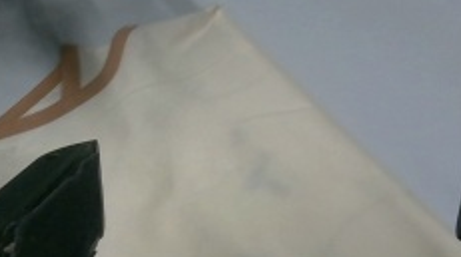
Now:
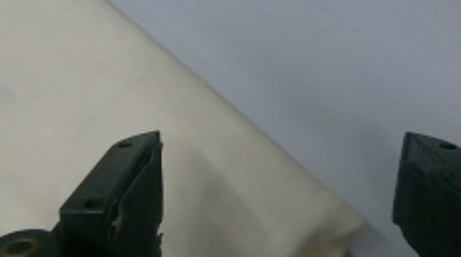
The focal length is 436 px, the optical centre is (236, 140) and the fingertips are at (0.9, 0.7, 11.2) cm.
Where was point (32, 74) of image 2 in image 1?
[301, 177]
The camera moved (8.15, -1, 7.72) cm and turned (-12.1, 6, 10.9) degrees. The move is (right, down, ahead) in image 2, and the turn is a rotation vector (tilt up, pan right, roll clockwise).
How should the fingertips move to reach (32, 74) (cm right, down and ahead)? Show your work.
In image 1: (301, 177)
Lens distortion: small
Without the rotation = (301, 177) rotated by (12.1, -6, -10.9) degrees = (252, 76)
Shift in x = 252 - 32 = 220 px
Pixels from centre = 252 - 236 = 16 px
Depth = (focal length · move right - pixels from centre · move ahead) / shift = (436 · 8.15 - 16 · 7.72) / 220 = (3553.4 - 123.52) / 220 = 3429.88 / 220 = 15.6 cm
Right of the camera = (x - centre x) · depth / focal length = (32 - 236) · 15.6 / 436 = -7.3 cm
Down from the camera = (y - centre y) · depth / focal length = (74 - 140) · 15.6 / 436 = -2.4 cm
Offset = (right, down, depth) - fingertips = (-7.3, -2.4, 15.6) - (0.9, 0.7, 11.2) = (-8.2, -3.1, 4.4) cm
Would closing now pinch that exact spot? no
